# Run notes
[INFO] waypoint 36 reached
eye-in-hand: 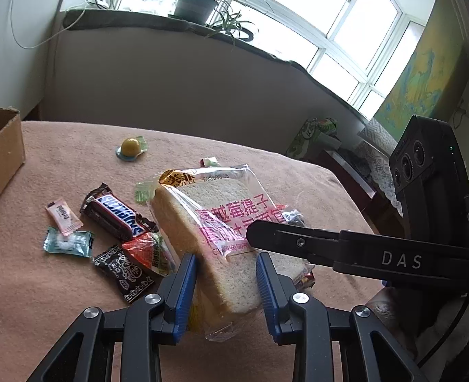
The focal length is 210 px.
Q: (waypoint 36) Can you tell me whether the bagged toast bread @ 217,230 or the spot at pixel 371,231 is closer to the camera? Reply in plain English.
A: The nearer one is the bagged toast bread @ 217,230.
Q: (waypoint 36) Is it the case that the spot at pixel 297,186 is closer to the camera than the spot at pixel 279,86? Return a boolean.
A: true
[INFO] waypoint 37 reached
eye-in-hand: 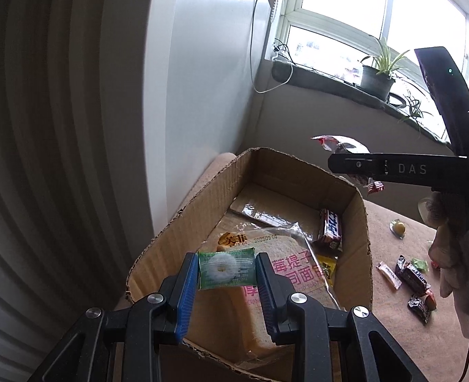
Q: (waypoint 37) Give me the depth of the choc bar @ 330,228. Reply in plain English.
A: I'd estimate 23.8 cm.
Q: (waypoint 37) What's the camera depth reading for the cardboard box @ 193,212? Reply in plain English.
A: 18.6 cm.
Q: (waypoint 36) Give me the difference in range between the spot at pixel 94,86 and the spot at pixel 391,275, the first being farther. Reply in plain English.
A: About 46.0 cm.
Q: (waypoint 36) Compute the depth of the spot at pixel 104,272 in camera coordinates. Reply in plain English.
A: About 13.3 cm from the camera.
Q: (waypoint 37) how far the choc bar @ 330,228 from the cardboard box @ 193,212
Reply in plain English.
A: 16.7 cm
